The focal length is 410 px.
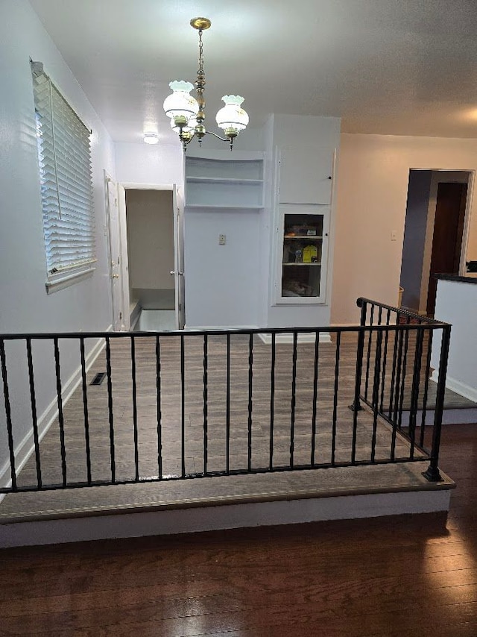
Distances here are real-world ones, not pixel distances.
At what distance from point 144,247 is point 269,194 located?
10.8 ft

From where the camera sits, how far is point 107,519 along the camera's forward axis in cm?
190

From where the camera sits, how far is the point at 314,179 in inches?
179

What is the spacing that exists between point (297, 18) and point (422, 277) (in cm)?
527

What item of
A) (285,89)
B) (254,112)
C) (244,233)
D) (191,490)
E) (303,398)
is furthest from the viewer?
(244,233)

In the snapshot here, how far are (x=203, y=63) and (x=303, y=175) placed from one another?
1740 millimetres

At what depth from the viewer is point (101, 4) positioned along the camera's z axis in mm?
2422

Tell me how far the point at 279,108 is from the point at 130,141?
7.76 ft

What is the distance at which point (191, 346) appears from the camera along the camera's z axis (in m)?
4.69

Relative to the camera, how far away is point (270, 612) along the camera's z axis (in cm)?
156

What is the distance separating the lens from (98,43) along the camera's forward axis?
289cm

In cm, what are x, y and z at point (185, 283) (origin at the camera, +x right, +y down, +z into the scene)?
(-70, -46, 538)

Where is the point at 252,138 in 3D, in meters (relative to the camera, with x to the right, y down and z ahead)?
(0.17, -2.23, 5.08)

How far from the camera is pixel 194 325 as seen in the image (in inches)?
215

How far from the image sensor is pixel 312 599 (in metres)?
1.62

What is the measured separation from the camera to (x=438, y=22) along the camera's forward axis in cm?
254

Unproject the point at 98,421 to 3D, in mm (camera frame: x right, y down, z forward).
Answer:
(-938, 688, 2748)

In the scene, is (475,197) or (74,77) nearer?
(74,77)

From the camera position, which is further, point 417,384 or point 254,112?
point 254,112

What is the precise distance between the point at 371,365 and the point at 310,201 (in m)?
1.91

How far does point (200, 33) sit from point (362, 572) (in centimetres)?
319

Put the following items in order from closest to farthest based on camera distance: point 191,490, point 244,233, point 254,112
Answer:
point 191,490
point 254,112
point 244,233

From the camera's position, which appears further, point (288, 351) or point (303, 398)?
point (288, 351)
